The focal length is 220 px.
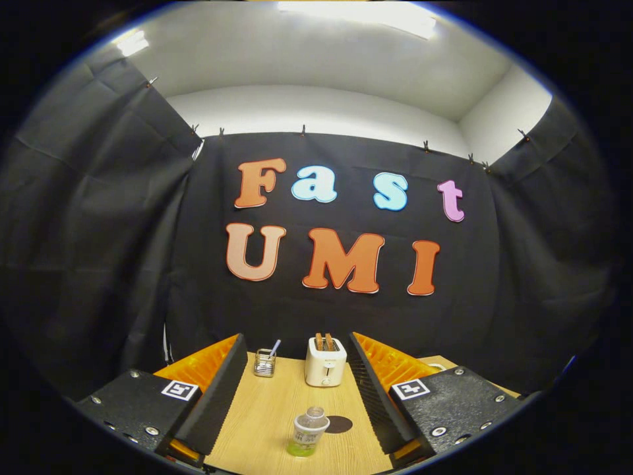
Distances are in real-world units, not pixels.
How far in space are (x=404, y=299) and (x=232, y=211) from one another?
3.129 feet

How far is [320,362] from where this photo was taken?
54.4 centimetres

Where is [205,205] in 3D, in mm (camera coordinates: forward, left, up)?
(1006, 571, 197)

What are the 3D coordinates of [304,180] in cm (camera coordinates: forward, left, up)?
(104.9, 5.7, 32.8)

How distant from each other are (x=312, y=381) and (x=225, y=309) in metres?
0.567

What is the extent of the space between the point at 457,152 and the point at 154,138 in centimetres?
261.2

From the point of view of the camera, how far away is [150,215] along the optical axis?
2.548ft

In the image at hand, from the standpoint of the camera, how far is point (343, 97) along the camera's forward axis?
6.135 ft

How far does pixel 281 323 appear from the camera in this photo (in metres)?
0.868

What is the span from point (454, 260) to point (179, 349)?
1.501 m

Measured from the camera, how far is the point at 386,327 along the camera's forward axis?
2.810ft

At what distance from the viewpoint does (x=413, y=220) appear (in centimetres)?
99.1

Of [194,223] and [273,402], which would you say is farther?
[194,223]

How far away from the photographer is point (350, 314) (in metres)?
0.871

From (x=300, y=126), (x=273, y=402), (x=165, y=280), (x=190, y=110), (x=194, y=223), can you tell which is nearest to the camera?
(x=273, y=402)

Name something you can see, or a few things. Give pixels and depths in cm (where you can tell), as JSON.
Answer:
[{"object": "worktop", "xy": [267, 422]}, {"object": "bottle", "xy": [307, 432]}, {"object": "dark coaster", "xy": [339, 424]}, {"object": "toaster", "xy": [326, 361], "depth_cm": 54.5}]

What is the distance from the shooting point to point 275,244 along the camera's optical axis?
0.952 meters

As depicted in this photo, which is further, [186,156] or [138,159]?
[186,156]
